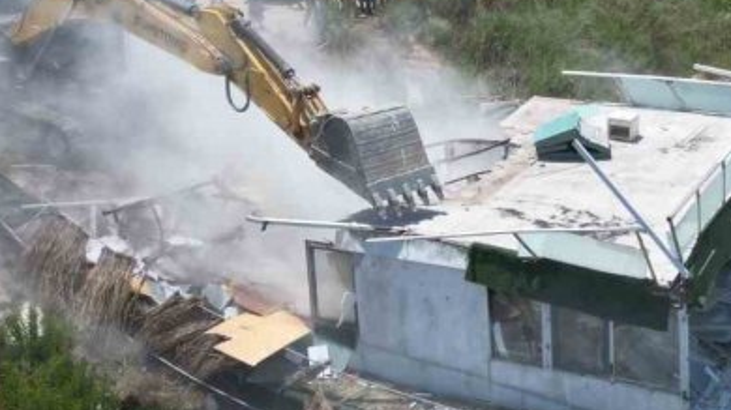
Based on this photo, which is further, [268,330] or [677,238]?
[268,330]

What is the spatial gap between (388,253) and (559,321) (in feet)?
6.35

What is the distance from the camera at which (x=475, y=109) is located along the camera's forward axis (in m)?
17.0

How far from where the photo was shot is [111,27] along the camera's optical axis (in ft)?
66.0

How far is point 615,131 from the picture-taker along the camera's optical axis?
1409cm

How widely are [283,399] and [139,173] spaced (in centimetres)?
650

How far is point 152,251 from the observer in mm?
15642

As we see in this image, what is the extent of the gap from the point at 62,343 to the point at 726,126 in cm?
820

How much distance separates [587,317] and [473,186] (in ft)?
8.38

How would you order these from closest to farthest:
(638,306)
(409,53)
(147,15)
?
(638,306)
(147,15)
(409,53)

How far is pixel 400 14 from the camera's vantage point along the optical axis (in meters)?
28.8

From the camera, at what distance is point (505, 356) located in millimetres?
12235

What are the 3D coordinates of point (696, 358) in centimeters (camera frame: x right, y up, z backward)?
(354, -165, -1251)

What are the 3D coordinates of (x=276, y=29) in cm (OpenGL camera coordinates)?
(-208, 419, -2879)

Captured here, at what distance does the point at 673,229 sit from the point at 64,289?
752cm

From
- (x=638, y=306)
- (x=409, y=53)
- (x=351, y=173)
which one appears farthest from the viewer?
(x=409, y=53)

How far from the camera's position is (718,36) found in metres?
28.8

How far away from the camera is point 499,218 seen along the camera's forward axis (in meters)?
12.4

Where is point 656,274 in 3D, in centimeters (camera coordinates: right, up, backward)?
(268, -64, -1078)

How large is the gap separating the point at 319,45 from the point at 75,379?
14.3m

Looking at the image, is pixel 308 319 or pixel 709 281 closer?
pixel 709 281

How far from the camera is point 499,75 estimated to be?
81.0ft

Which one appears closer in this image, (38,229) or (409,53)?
(38,229)
